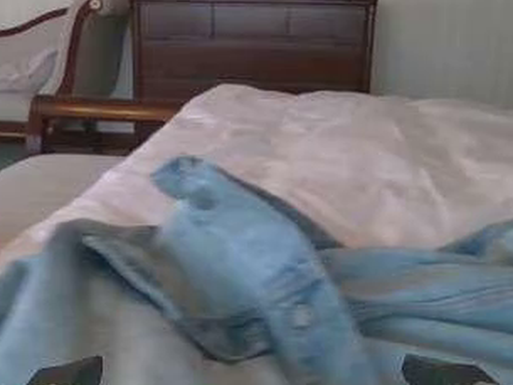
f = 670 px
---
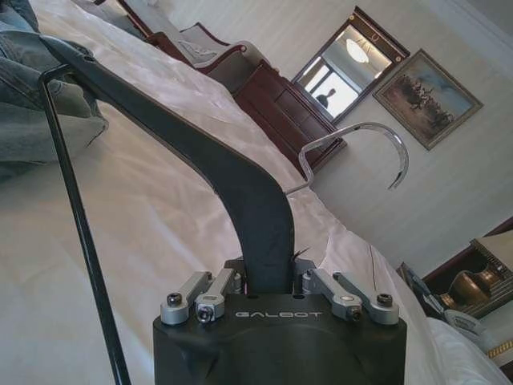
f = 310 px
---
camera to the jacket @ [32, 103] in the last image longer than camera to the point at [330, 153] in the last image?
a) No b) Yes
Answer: a)
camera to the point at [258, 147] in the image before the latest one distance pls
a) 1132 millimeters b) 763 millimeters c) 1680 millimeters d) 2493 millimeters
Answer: a)
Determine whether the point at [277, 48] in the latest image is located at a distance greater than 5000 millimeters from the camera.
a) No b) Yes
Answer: a)
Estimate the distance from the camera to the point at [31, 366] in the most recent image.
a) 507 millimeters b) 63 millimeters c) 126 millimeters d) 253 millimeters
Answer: d)
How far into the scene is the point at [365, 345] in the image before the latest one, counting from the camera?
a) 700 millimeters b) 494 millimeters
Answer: b)
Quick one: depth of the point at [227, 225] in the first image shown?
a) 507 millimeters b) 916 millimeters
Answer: a)
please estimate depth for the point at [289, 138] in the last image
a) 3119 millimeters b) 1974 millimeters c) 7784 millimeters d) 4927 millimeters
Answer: a)
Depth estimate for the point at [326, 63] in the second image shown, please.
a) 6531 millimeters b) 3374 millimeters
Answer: b)
